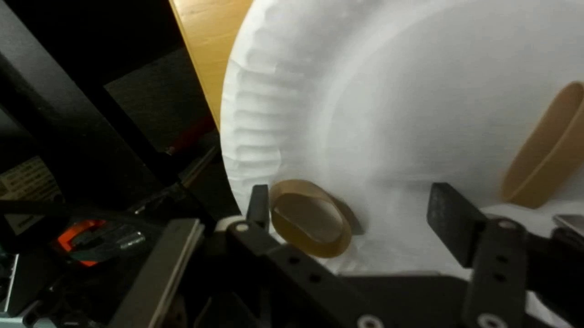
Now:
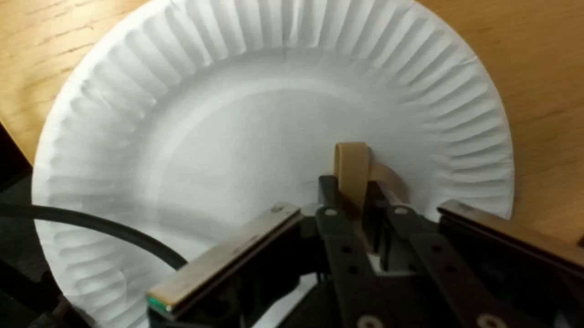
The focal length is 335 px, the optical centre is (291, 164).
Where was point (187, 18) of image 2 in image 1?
out of view
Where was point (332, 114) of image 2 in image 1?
[535, 28]
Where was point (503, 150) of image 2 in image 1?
out of view
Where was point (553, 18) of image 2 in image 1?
out of view
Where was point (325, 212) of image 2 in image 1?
on the gripper
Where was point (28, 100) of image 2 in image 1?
out of view
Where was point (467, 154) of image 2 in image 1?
out of view
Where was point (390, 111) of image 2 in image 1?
out of view
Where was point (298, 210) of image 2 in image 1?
moved
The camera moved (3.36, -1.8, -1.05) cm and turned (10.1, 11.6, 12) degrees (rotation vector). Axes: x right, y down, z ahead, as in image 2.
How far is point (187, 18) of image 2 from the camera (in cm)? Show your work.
Same point in image 1: out of view, so can't triangulate
Estimated depth ≈ 13.1 cm
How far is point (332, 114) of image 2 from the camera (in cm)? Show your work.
Same point in image 1: (535, 28)
Lens distortion: small
Corrected for the turn = (535, 28) rotated by (-10.1, -11.6, -12) degrees = (412, 70)
Parallax in x = 412 - 332 = 80 px
Pixels from centre = 412 - 291 = 121 px
Depth = (focal length × move right - pixels from centre × move ahead) / parallax = (335 × 3.36 - 121 × (-1.05)) / 80 = (1125.6 - (-127.05)) / 80 = 1252.65 / 80 = 15.7 cm
